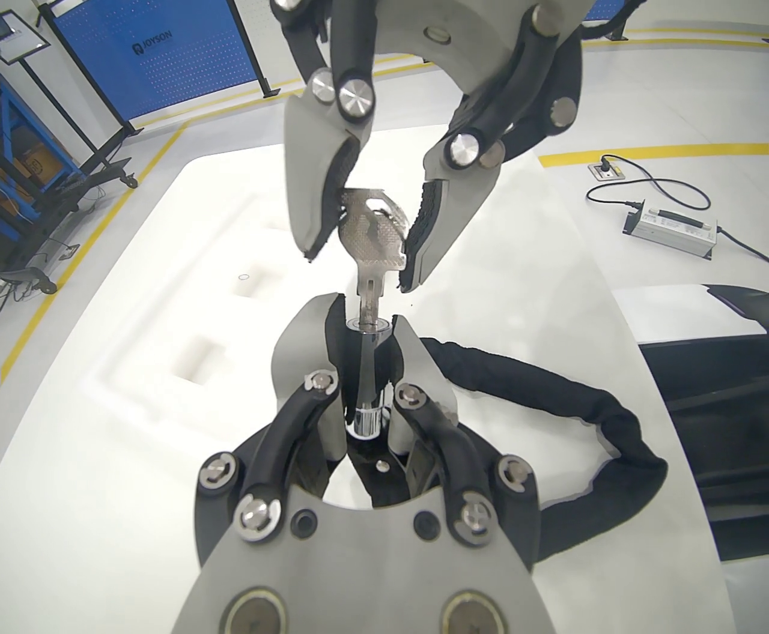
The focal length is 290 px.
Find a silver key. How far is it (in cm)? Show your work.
Position in the image: (372, 227)
Opposite edges: (368, 331), (374, 189)
Apparent size = sqrt((374 - 368)^2 + (331 - 189)^2) = 142 px
Real size: about 5.0 cm
Depth = focal length * real size / apparent size = 290 * 5.0 / 142 = 10.2 cm
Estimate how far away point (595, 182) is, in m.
1.226
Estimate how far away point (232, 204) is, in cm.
35.6
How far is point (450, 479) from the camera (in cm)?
6.5
